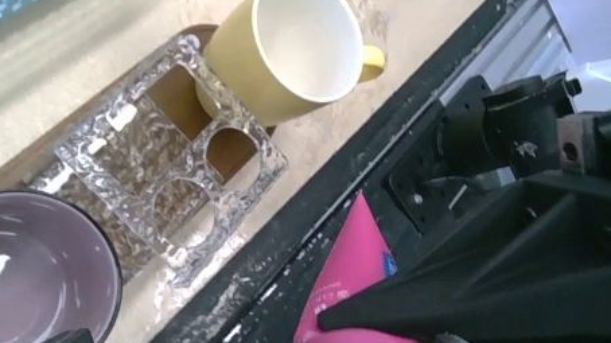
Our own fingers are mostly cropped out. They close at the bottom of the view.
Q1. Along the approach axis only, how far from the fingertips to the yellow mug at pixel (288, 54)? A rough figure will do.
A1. about 26cm

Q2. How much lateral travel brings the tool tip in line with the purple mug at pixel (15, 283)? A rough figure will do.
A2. 15cm to the left

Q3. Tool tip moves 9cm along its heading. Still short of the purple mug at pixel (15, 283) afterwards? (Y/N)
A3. Y

